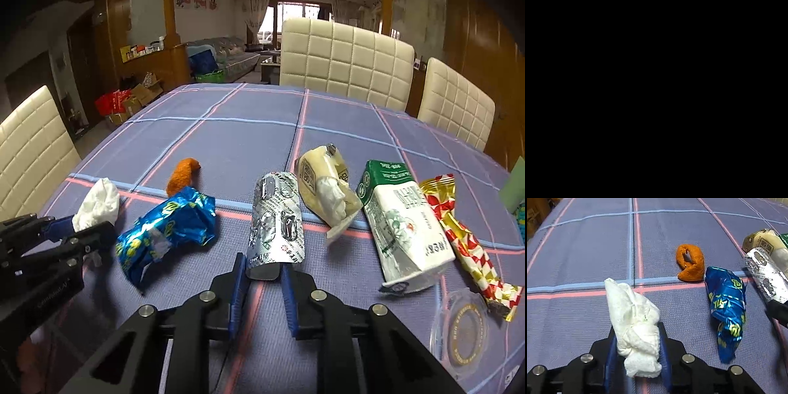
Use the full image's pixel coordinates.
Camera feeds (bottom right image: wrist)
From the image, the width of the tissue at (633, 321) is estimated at 1.2 in.
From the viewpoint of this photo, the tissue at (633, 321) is 4.3 in away.
